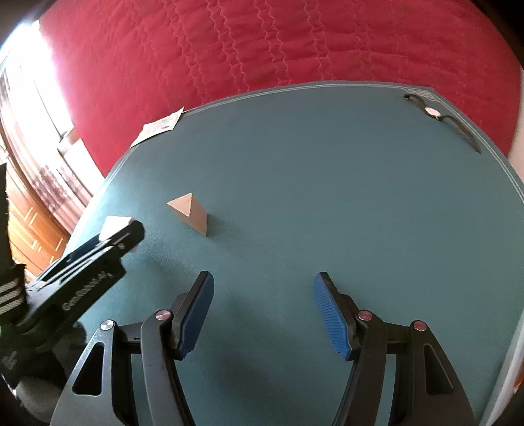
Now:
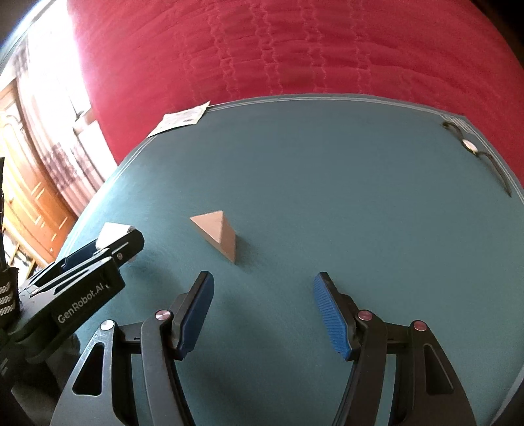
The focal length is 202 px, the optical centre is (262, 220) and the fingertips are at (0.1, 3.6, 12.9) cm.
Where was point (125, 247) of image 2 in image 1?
[126, 237]
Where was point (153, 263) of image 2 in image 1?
[146, 253]
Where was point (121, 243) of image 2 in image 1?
[123, 234]
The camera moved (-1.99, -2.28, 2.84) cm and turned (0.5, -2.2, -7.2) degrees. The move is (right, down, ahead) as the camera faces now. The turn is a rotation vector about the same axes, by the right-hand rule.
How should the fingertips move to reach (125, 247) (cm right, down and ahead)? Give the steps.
Match in image 1: (126, 237)
Lens distortion: too large to triangulate
Depth ≈ 12.3 cm
Right of the camera ≈ -10.0 cm
Down from the camera ≈ 2.0 cm
From the fingertips = (right, down, depth) - fingertips = (-10.0, 2.0, 12.3) - (0.1, 3.6, 12.9) = (-10.1, -1.6, -0.6) cm
Would the fingertips close on that exact spot? no
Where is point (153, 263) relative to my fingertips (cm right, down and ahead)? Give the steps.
Match in image 1: (146, 253)
Lens distortion: too large to triangulate
Depth ≈ 16.0 cm
Right of the camera ≈ -9.8 cm
Down from the camera ≈ 3.8 cm
From the fingertips = (right, down, depth) - fingertips = (-9.8, 3.8, 16.0) - (0.1, 3.6, 12.9) = (-9.9, 0.2, 3.1) cm
Would the fingertips close on that exact spot? no
